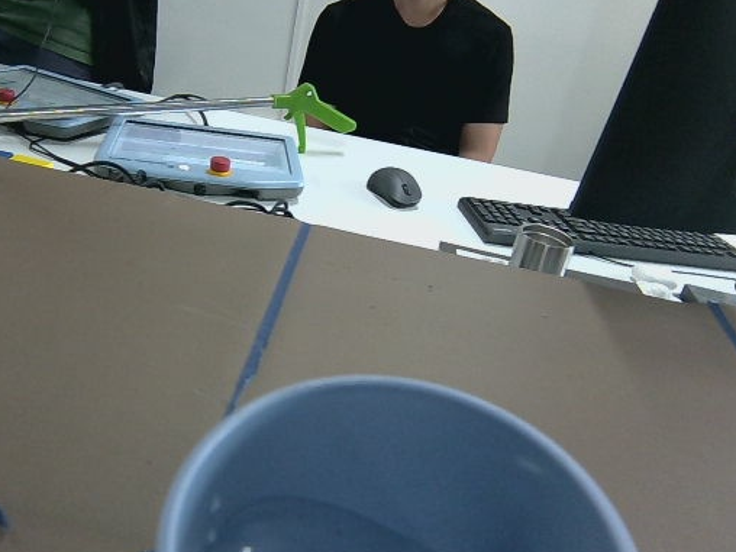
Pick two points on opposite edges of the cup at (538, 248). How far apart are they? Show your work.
True size ≈ 5.5 cm
Endpoints: (515, 242), (570, 256)
Size in pixels = √((570 - 515)² + (256 - 242)²) = 57 px
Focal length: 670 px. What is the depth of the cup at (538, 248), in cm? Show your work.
Depth = focal length · true size / size in pixels = 670 · 5.5 / 57 = 64.6 cm
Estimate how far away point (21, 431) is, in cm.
36.1
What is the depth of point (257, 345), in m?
0.469
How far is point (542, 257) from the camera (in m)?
0.684
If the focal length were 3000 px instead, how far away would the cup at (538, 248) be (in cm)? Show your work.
Depth = focal length · true size / size in pixels = 3000 · 5.5 / 57 = 289.5 cm
